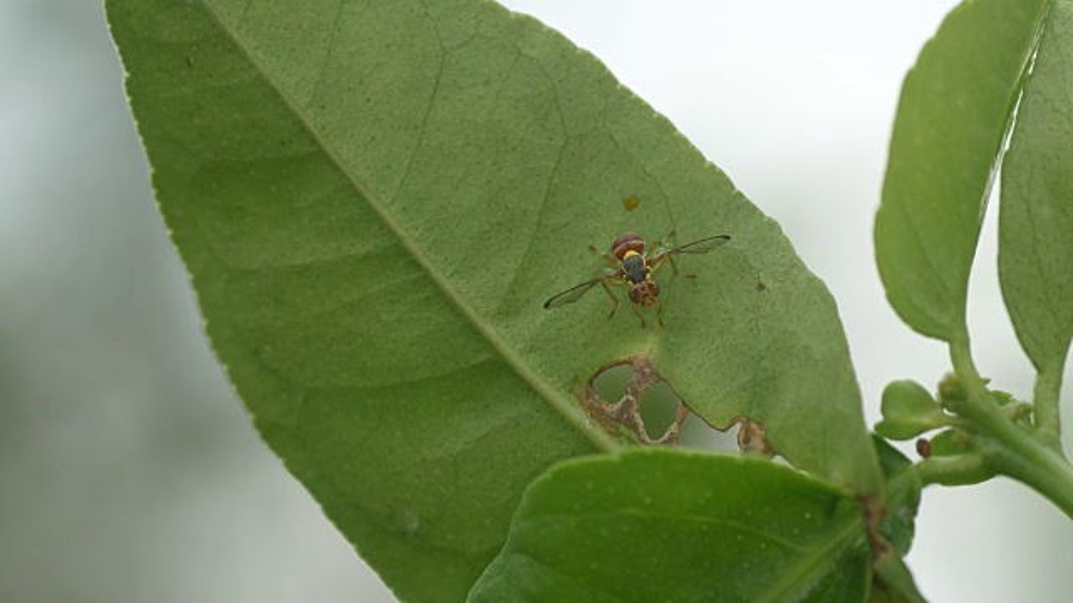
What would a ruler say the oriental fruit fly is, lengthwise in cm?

1.4 cm

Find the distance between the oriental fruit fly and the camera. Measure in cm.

17.4 cm

